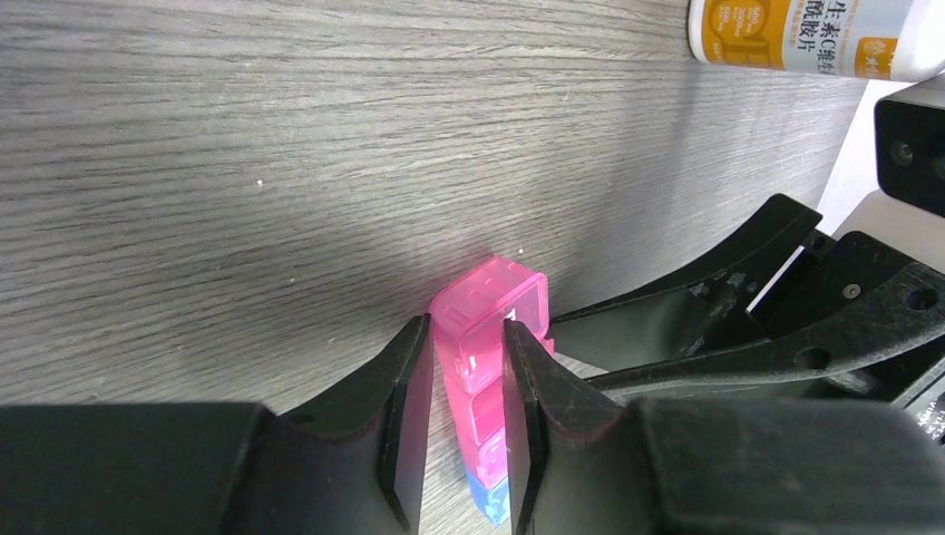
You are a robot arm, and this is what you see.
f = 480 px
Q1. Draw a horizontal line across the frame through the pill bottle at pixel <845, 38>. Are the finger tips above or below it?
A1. below

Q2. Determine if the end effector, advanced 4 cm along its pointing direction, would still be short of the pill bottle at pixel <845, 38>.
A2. yes

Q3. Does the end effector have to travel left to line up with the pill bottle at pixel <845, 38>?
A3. no

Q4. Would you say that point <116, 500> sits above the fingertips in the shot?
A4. no

